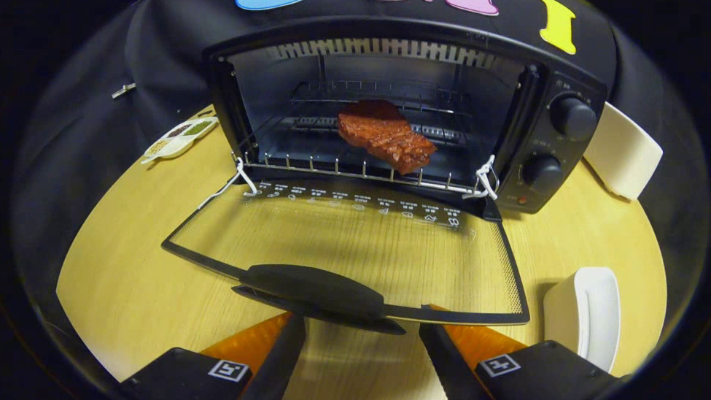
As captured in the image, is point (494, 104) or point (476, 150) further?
point (476, 150)

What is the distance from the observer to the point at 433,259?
0.192 metres

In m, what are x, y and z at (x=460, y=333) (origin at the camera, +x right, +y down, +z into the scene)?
(0.057, 0.081, 0.100)

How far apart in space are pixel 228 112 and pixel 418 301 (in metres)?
0.260

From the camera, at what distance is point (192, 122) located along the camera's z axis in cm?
42.8

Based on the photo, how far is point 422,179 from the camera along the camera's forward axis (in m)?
0.214

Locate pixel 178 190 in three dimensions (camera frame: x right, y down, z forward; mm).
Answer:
(-261, -21, 282)

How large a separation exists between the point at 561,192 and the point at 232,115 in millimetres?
431

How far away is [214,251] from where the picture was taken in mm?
209

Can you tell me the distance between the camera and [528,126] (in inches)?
5.43

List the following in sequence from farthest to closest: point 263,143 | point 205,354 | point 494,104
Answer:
point 263,143 → point 494,104 → point 205,354

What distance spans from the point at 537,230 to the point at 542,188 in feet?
0.274

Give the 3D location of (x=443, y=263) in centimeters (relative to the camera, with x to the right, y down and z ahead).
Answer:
(7.5, 6.2, 18.9)

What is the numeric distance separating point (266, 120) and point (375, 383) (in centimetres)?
31.3

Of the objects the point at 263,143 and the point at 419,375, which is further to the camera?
the point at 263,143

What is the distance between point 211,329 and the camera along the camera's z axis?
0.151 metres

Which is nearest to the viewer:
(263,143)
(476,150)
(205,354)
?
(205,354)

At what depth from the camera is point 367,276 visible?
7.31 inches

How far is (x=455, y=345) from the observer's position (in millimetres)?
88

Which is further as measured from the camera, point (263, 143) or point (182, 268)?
point (263, 143)

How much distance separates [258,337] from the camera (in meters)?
0.097

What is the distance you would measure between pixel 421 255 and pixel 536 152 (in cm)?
14.4

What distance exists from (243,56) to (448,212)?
0.259m
